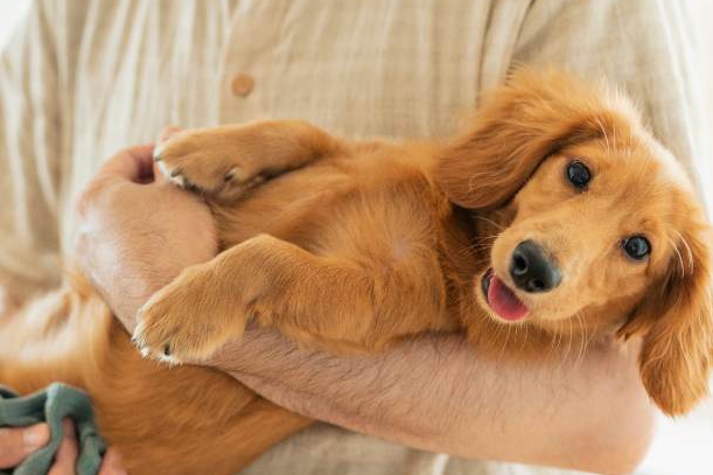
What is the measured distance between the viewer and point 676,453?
237 cm

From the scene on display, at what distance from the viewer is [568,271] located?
1121mm

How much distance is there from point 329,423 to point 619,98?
1.79 feet

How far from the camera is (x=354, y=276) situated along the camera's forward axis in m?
1.16

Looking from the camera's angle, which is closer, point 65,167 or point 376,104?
point 376,104

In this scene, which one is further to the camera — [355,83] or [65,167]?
[65,167]

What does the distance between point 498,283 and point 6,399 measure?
0.67m

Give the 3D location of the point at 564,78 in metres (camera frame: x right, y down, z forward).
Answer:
(0.26, -0.20, 1.16)

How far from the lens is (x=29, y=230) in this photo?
1.58 meters

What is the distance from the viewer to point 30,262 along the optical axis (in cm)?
160

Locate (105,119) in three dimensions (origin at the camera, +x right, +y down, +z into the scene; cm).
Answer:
(-39, -18, 144)

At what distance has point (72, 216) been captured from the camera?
1352 mm

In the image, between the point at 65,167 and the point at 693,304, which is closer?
the point at 693,304

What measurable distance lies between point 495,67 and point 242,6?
1.23ft

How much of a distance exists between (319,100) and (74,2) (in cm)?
49

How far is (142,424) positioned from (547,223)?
0.61 meters

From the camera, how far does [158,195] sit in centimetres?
123

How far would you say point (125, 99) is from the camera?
55.4 inches

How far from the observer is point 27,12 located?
5.12 feet

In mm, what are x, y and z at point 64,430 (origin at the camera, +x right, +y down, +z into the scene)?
(-392, 259, 1242)

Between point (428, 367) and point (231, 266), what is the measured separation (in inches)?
10.6
